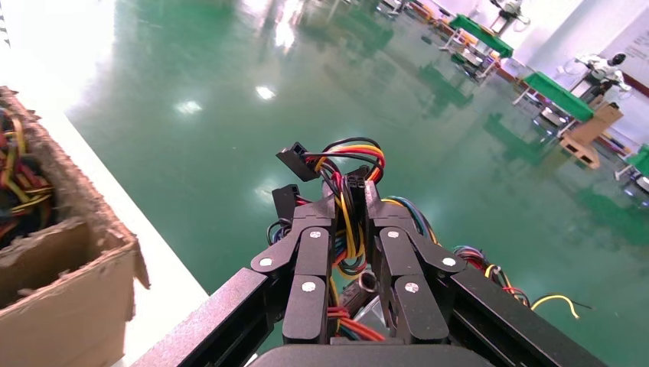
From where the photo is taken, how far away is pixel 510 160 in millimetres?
3470

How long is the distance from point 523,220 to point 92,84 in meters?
3.088

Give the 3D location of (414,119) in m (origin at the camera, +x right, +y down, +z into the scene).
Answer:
(0.837, -0.643, 3.179)

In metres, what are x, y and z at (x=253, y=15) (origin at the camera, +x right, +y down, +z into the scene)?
(-0.707, -1.666, 3.224)

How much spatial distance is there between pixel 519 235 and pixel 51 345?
2784mm

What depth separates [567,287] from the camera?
227.1 centimetres

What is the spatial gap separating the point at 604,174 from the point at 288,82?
4.952 m

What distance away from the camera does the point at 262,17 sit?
3.288 metres

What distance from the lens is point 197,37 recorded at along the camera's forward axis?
2.480m

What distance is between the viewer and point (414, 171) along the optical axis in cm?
250.5

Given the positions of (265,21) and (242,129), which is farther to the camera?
(265,21)

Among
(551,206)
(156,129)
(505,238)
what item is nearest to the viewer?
(156,129)

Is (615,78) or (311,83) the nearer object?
(311,83)

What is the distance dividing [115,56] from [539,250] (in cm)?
312.2

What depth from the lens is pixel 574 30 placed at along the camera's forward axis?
236.48 inches

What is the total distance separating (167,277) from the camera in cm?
57.9

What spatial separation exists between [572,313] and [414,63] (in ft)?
11.511

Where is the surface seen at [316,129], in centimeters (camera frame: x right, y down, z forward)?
(-6.8, -39.0, 226.7)

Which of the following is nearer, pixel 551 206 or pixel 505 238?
pixel 505 238

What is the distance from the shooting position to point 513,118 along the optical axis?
15.922 ft

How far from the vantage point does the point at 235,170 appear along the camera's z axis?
169.1 cm

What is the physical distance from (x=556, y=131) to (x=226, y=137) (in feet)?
18.524

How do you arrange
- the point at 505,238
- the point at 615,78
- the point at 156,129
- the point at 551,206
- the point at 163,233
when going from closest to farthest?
the point at 163,233 → the point at 156,129 → the point at 505,238 → the point at 551,206 → the point at 615,78
